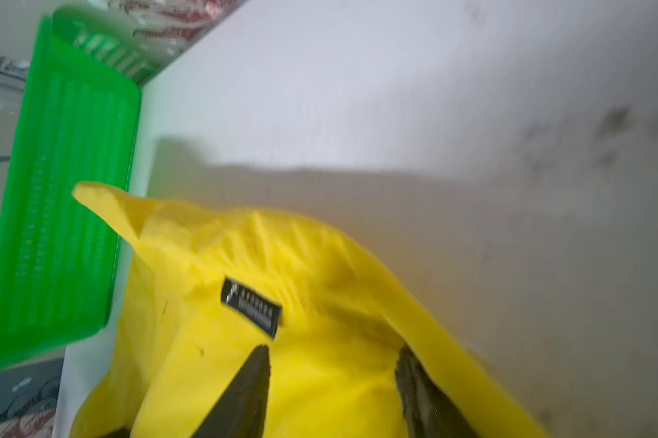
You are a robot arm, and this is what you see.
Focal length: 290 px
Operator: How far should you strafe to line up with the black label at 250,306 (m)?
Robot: 0.043 meters left.
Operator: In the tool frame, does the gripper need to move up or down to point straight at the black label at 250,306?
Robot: Down.
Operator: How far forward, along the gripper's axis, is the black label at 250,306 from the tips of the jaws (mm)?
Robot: 49 millimeters.
